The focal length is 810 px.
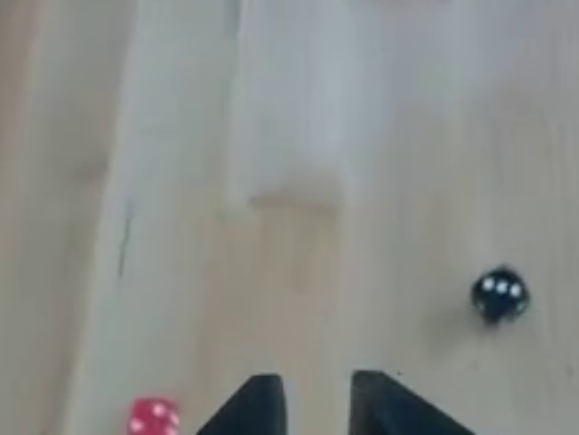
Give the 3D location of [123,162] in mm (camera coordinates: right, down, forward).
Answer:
(-64, -21, 313)

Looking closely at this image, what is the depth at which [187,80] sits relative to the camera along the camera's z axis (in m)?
0.329

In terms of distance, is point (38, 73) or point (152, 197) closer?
point (152, 197)

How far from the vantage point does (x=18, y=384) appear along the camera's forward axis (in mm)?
272

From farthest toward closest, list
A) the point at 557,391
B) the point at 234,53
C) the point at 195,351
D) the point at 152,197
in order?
1. the point at 234,53
2. the point at 152,197
3. the point at 195,351
4. the point at 557,391

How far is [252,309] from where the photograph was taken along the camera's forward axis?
27.6cm

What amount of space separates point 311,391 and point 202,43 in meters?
0.156

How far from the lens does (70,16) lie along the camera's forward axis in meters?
0.355

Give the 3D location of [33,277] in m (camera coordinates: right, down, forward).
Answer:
(-0.094, 0.022, 0.292)

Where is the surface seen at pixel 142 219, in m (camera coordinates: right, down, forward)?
(-0.054, 0.001, 0.299)

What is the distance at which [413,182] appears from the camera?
0.293 meters

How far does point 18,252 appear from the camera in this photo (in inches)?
11.75

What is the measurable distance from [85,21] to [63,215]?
9.7cm

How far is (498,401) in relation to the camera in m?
0.251

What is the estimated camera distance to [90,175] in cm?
31.2

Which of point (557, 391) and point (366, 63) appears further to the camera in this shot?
point (366, 63)

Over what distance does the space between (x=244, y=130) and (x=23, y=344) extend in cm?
11.4

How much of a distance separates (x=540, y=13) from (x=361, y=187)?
0.103m

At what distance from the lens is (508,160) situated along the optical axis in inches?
11.53

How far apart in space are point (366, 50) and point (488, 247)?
0.317 feet

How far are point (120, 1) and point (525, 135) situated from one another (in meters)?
0.180

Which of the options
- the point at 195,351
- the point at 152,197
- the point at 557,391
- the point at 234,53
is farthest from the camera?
the point at 234,53

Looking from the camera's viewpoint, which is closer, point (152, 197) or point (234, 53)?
point (152, 197)
